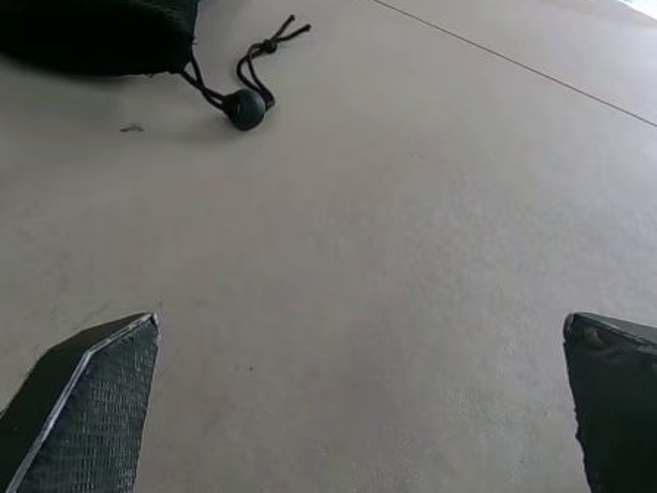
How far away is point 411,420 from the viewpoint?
14.9cm

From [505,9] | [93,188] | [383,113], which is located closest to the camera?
[93,188]

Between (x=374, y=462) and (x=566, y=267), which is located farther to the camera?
(x=566, y=267)

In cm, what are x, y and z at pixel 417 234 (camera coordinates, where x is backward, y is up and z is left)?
(-20.7, 0.4, -3.1)

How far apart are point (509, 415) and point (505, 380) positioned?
0.012 metres

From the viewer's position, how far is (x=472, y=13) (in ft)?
1.261

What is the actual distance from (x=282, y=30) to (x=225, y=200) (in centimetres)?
14.9

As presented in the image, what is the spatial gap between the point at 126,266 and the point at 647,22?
0.409m

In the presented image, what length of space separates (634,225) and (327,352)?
0.479 ft

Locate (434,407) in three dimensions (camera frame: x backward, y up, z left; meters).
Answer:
(-0.154, -0.043, -0.028)

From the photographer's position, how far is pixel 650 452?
0.074 meters

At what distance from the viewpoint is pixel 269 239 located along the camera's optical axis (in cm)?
19.0

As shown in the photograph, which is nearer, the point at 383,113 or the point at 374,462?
the point at 374,462

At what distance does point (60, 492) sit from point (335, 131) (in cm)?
20.2

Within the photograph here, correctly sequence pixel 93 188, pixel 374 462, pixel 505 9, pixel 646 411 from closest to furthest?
pixel 646 411, pixel 374 462, pixel 93 188, pixel 505 9

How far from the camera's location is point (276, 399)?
0.146 meters

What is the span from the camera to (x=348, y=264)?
188mm

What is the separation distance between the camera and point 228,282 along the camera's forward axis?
173 millimetres

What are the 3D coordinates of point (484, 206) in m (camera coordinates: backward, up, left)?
(-0.227, 0.015, -0.060)

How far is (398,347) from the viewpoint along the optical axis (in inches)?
6.57

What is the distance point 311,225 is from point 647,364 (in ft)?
0.437

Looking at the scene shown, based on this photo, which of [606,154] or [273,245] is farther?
[606,154]

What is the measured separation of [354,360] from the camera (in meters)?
0.161
